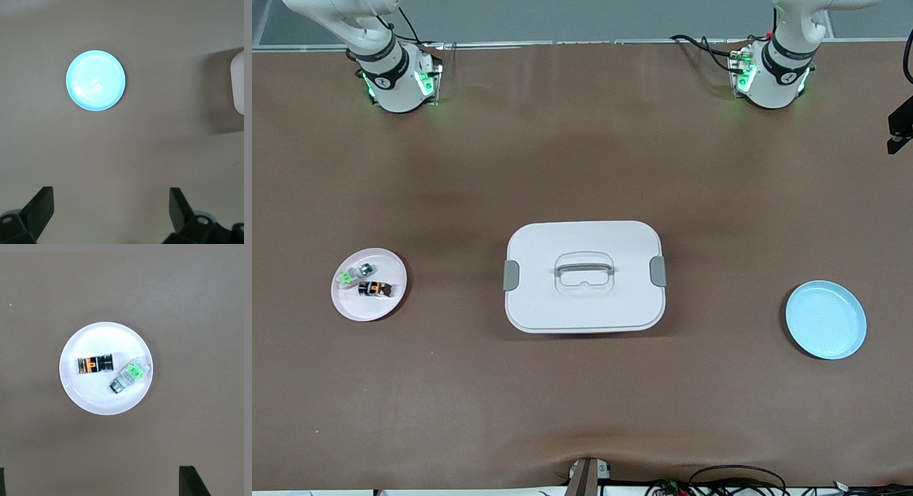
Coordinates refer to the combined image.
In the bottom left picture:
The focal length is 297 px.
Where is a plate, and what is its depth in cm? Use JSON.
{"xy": [95, 403], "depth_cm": 59.9}
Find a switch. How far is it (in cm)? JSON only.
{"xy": [96, 363], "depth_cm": 57.4}
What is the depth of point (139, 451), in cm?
61.4
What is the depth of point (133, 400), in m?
0.590
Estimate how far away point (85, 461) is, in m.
0.623
